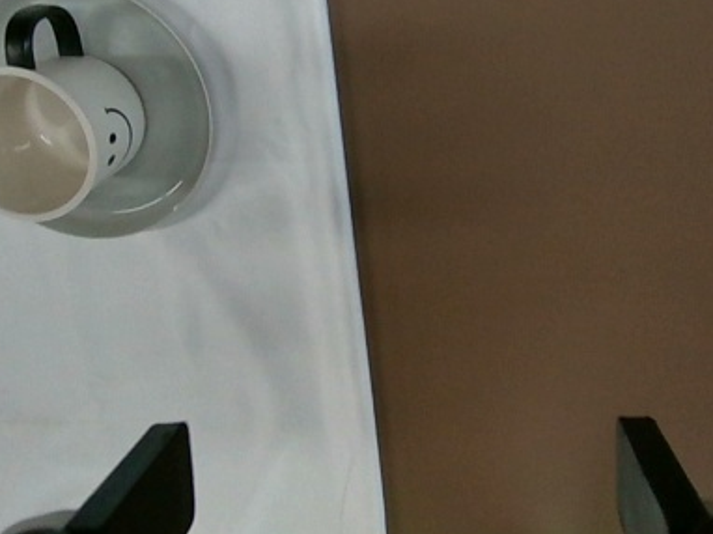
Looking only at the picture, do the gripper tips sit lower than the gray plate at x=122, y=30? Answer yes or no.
Yes.

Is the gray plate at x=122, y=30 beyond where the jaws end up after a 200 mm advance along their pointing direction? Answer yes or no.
Yes

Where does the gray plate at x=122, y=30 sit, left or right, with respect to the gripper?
My answer: left.

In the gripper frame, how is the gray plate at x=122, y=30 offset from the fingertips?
Move the gripper 213 mm to the left, 115 mm up and 347 mm forward.

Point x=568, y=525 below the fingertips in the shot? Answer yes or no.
Yes.

